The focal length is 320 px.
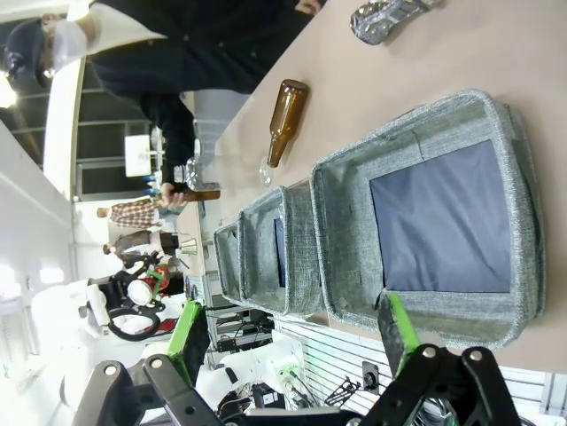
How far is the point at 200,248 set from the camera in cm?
237.5

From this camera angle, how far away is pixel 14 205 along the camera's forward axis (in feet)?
8.358

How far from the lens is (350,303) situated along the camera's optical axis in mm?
452

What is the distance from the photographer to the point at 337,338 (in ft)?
2.682

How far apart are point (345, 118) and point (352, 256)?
22.2 cm

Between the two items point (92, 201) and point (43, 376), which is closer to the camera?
point (43, 376)

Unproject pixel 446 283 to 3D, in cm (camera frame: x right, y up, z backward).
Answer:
(19.2, -7.6, -34.1)

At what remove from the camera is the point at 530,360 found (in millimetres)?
243

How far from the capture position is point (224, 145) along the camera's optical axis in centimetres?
112.3

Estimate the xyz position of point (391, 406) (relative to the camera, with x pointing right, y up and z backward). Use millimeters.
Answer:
(30, -52, -75)

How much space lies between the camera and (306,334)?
3.160 ft

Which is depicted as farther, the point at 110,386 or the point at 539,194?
the point at 539,194

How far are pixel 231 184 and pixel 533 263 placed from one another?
96.2cm

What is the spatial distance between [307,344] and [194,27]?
0.957m

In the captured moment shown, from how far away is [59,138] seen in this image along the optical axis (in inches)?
164.06

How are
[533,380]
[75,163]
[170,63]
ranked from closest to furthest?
[533,380] < [170,63] < [75,163]

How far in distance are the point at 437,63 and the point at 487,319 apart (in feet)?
0.985

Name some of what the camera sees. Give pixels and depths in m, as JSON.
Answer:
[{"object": "dark can", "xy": [385, 18], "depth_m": 0.337}]
